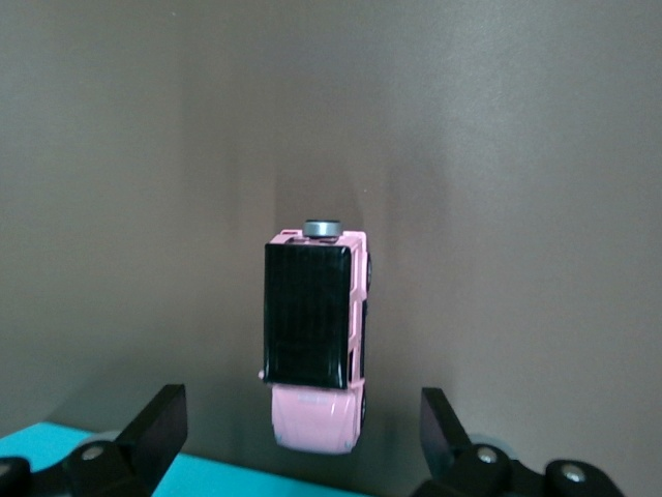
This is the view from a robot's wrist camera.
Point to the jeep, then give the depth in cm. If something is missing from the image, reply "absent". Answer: (312, 347), 18.8 cm
